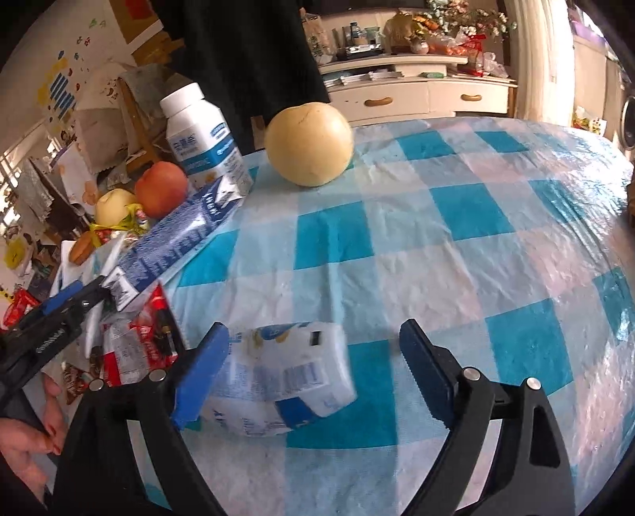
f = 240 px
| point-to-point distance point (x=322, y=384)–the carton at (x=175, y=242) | 6.0 inches. |
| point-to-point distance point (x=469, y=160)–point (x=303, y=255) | 7.3 inches. |
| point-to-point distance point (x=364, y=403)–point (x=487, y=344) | 2.8 inches. |
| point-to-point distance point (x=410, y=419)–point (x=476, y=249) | 4.3 inches. |
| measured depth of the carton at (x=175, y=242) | 6.6 inches. |
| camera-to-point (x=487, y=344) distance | 3.8 inches. |
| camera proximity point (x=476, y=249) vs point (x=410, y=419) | Point (x=410, y=419). |
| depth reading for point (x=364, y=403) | 4.0 inches. |
